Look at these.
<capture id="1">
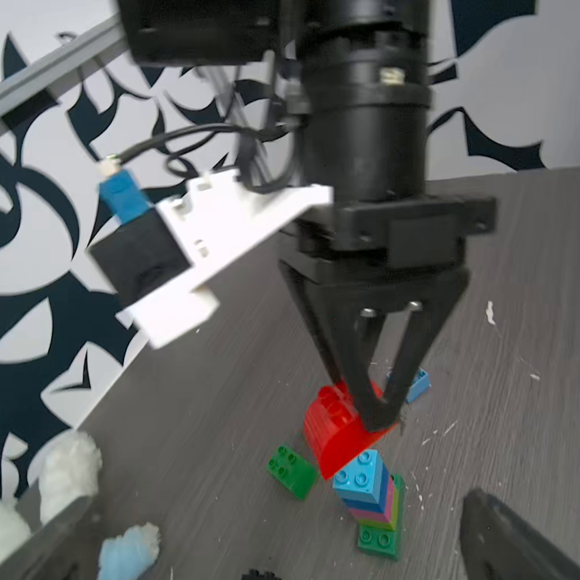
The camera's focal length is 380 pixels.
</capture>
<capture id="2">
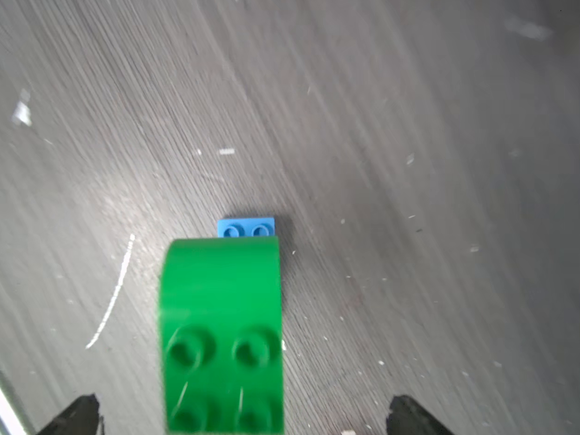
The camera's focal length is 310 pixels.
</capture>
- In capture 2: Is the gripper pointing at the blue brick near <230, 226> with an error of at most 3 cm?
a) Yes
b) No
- a
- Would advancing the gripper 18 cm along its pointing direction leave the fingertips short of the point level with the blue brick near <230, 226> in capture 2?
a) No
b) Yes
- a
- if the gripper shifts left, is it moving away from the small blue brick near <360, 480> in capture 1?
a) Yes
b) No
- a
